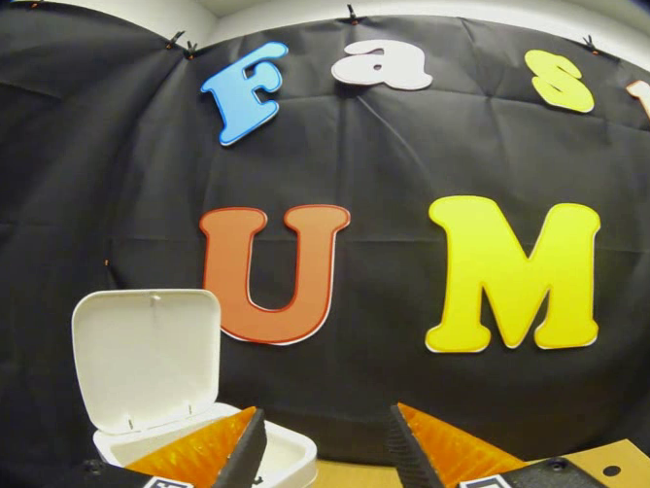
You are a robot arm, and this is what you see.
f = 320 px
1. Let me know the depth of the spot at pixel [255, 66]. I need it in inches. Number only.
29
2. How much farther off is the spot at pixel [242, 405] than the spot at pixel [485, 353]? I need it in inches. Number only.
3
3. What is the distance between the camera and the spot at pixel [365, 194]? I need it in inches. Number only.
23
4. The spot at pixel [216, 262] nearer to the lens than the spot at pixel [479, 170]?
No
5. What's the z-distance of the spot at pixel [566, 443] from the camera? I need it in inches. Number only.
14
